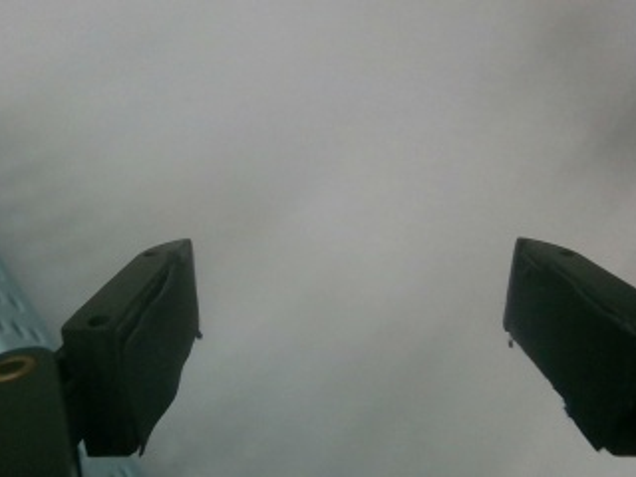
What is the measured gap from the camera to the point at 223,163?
22.0 cm

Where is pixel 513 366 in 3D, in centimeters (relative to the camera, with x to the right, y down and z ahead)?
(10.0, 6.6, 22.2)

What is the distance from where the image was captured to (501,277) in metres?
0.236

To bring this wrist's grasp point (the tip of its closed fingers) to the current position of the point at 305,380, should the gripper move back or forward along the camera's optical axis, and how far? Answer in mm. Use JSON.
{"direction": "forward", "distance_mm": 83}

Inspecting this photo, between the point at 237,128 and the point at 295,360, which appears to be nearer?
the point at 295,360

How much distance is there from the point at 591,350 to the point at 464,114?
21.8 centimetres

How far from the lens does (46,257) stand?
18.7 cm

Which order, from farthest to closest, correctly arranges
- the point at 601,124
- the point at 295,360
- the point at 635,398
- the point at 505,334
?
the point at 601,124 > the point at 505,334 > the point at 295,360 > the point at 635,398

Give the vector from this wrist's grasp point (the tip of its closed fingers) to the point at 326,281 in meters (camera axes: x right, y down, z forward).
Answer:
(-0.003, 0.014, 0.100)

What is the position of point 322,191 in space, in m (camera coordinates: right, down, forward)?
(0.002, -0.025, 0.228)

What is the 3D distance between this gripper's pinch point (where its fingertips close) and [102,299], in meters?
0.060

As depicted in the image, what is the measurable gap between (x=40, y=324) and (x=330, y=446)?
0.133m

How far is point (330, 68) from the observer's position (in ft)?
0.831

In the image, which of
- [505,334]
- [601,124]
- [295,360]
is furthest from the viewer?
[601,124]

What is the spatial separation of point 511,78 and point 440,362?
192 mm

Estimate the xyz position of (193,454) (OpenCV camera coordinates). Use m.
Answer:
(-0.052, 0.090, 0.177)

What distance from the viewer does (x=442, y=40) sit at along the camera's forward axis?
0.917ft

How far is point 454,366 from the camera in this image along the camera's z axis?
0.215 metres

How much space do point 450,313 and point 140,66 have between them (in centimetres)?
20.8

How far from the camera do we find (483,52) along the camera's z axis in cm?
28.5

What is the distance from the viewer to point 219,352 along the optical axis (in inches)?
7.55

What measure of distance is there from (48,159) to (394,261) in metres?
0.176

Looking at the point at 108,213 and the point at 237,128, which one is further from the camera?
the point at 237,128

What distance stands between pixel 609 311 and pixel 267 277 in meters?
0.154

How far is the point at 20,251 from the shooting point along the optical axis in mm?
186

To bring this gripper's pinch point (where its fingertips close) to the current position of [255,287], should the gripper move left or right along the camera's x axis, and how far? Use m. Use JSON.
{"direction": "left", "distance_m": 0.037}

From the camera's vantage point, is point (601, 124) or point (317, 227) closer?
point (317, 227)
